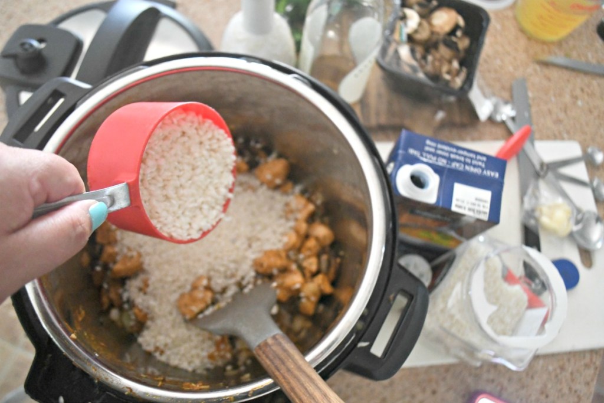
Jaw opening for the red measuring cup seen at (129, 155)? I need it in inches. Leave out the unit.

3.2

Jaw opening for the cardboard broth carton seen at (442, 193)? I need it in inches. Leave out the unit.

3.6

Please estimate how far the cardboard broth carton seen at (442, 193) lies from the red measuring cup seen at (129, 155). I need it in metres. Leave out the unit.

0.224

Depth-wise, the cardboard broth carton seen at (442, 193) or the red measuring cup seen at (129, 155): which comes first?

red measuring cup

